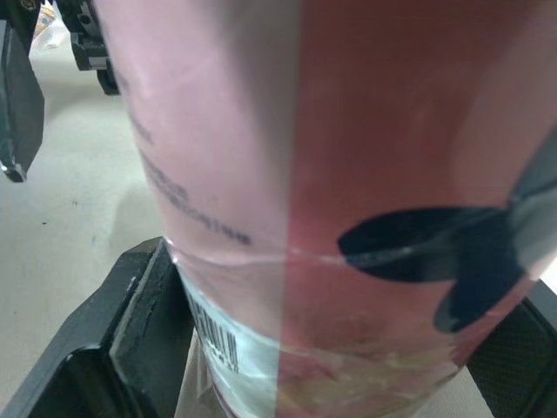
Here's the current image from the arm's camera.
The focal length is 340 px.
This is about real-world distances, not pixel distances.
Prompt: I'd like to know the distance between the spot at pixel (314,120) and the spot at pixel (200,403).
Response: 72 millimeters

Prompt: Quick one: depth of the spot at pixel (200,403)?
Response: 82 millimeters

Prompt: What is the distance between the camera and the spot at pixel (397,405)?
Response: 66 millimeters

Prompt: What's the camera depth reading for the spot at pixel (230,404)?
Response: 73 millimeters

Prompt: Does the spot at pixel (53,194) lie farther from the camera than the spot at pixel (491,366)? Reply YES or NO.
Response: YES

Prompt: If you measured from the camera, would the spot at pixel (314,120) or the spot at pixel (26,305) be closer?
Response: The spot at pixel (314,120)

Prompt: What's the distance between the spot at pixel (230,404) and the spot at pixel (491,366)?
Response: 55 millimeters

